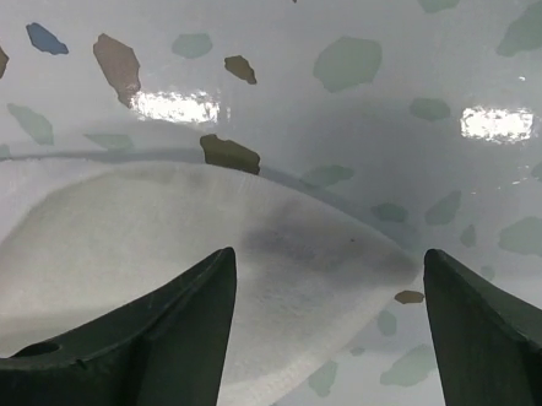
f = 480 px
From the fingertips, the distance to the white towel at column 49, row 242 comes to 10 centimetres.
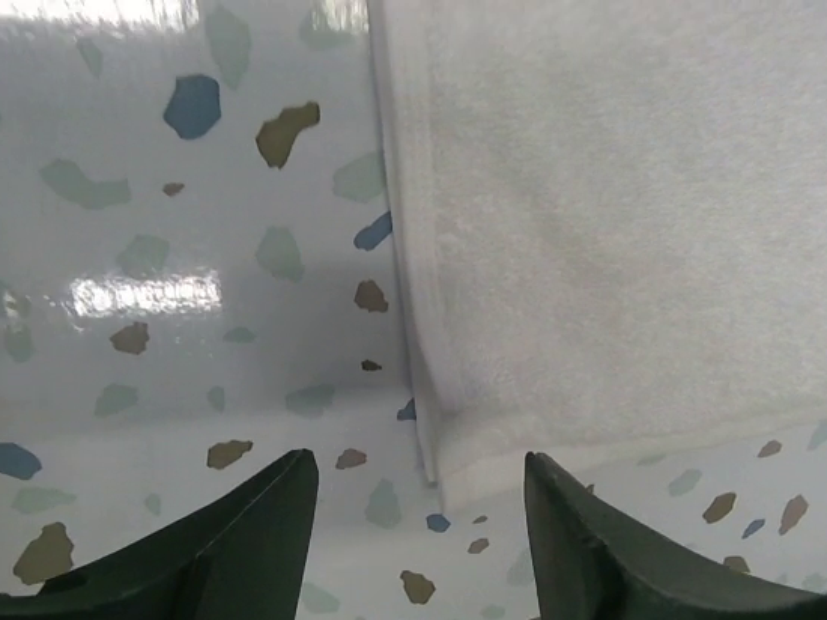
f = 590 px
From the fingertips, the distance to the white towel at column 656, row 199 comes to 11 centimetres.
